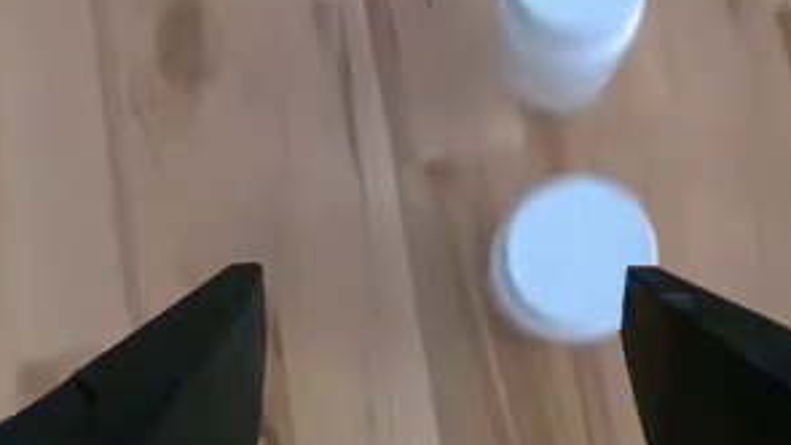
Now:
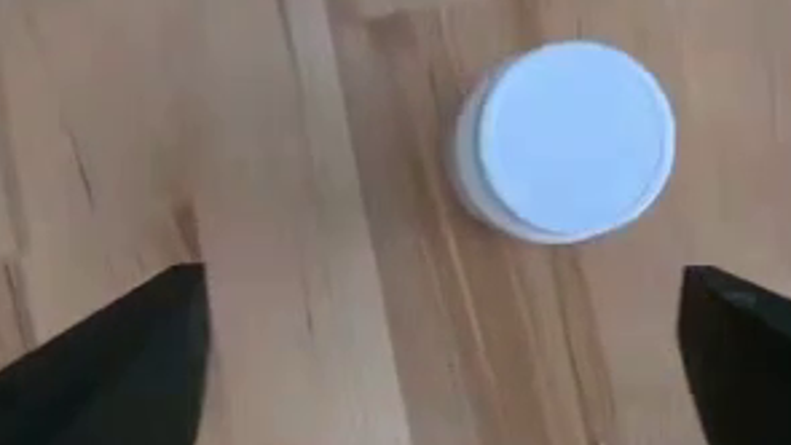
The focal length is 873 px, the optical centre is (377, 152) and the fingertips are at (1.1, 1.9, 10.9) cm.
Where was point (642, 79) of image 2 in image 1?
[633, 210]
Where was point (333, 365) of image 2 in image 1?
out of view
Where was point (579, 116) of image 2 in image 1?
[583, 235]
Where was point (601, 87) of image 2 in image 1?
[603, 214]
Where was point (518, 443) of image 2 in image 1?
out of view
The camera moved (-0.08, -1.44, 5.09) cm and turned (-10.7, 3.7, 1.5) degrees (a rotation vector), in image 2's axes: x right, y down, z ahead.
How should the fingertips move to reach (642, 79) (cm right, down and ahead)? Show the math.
In image 1: (633, 210)
Lens distortion: small
With the camera's turn undone = (633, 210) rotated by (10.7, -3.7, -1.5) degrees = (573, 41)
Disparity in x = 573 - 642 = -69 px
Pixels from centre = 573 - 377 = 196 px
Depth = (focal length · move right - pixels from centre · move ahead) / disparity = (873 · (-0.08) - 196 · 5.09) / (-69) = (-69.84 - 997.64) / (-69) = -1067.48 / (-69) = 15.5 cm
Right of the camera = (x - centre x) · depth / focal length = (642 - 377) · 15.5 / 873 = 4.7 cm
Down from the camera = (y - centre y) · depth / focal length = (79 - 152) · 15.5 / 873 = -1.3 cm
Offset = (right, down, depth) - fingertips = (4.7, -1.3, 15.5) - (1.1, 1.9, 10.9) = (3.6, -3.2, 4.6) cm
Between the fingers? no
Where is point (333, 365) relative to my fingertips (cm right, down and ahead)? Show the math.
In image 1: out of view, so can't triangulate
Depth ≈ 22.1 cm
Right of the camera = (x - centre x) · depth / focal length = (333 - 377) · 22.1 / 873 = -1.1 cm
Down from the camera = (y - centre y) · depth / focal length = (365 - 152) · 22.1 / 873 = 5.4 cm
Offset = (right, down, depth) - fingertips = (-1.1, 5.4, 22.1) - (1.1, 1.9, 10.9) = (-2.2, 3.5, 11.2) cm
Between the fingers? no
